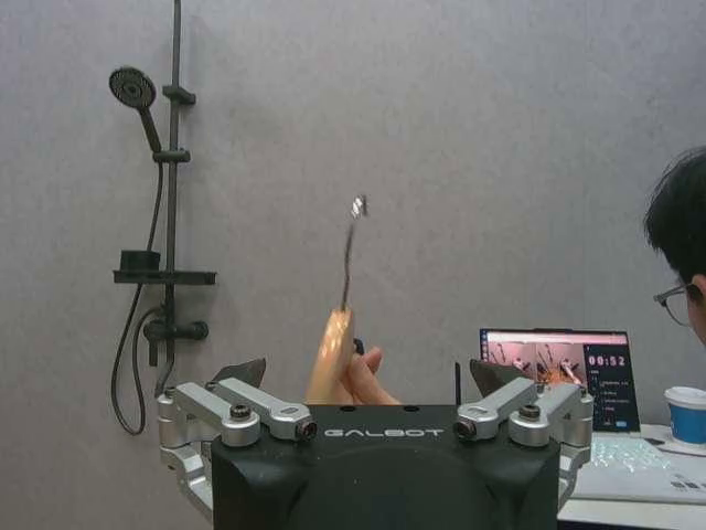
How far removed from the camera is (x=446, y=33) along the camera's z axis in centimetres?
125.3

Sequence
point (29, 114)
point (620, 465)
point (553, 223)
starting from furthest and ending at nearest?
point (29, 114), point (553, 223), point (620, 465)

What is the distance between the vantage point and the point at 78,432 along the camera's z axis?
140.8 centimetres

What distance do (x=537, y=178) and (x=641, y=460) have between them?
28.88 inches

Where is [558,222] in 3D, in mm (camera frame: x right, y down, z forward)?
(590, -126, 1204)

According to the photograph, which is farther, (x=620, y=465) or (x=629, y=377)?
(x=629, y=377)

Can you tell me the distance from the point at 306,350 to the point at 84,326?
0.75 metres

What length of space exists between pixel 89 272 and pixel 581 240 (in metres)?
1.51

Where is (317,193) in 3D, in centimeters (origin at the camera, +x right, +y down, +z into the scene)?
(-9.3, -22.2, 130.5)

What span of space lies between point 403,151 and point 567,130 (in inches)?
18.10

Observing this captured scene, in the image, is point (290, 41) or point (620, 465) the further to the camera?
point (290, 41)

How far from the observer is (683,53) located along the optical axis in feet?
3.80

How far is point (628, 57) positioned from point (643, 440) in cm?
99.6

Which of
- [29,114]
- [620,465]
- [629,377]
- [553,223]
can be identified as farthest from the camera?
[29,114]

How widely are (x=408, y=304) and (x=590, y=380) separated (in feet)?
1.62

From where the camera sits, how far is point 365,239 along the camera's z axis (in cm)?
128.2

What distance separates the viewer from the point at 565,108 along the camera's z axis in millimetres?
1204

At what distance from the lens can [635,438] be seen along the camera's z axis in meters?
0.96

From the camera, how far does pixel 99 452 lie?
4.580 feet

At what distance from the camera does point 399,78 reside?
4.172 feet

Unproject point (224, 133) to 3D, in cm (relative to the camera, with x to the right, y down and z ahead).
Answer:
(-38.6, -42.1, 135.0)

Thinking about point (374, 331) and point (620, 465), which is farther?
point (374, 331)

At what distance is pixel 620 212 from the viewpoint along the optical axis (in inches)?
46.46
